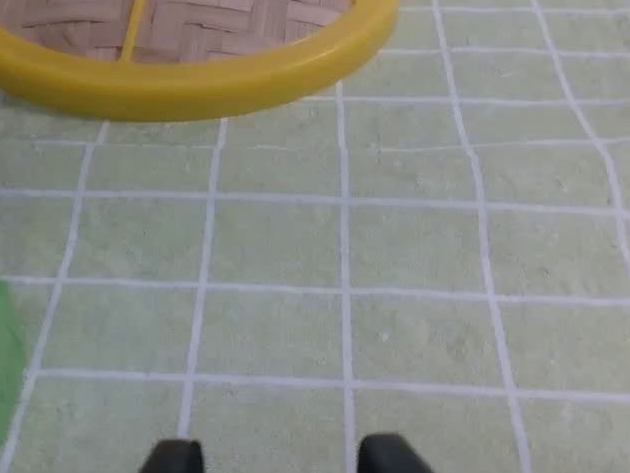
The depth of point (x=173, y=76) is 15 inches.
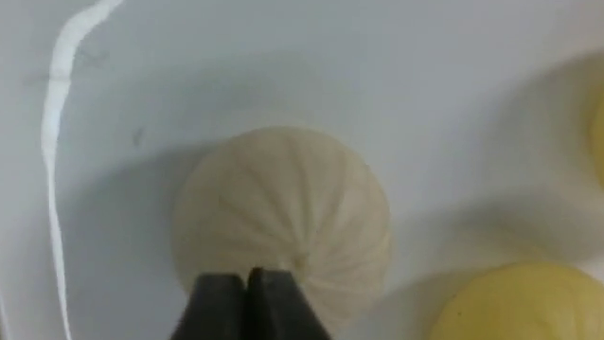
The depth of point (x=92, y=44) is 8 inches.
